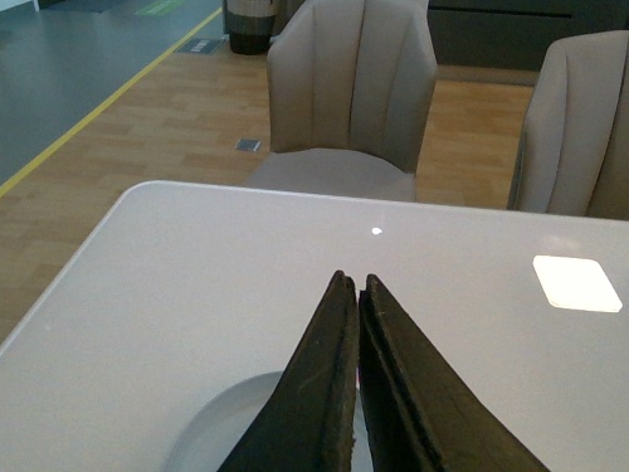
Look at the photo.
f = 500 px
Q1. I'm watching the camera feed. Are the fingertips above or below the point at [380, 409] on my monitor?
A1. Above

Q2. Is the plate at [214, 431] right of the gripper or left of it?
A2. Left

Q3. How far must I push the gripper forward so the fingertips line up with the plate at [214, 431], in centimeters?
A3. 19.1 cm

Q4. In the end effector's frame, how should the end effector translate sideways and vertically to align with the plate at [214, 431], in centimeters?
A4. Left 9.2 cm and down 33.4 cm

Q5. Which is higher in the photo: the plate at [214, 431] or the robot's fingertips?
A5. The robot's fingertips

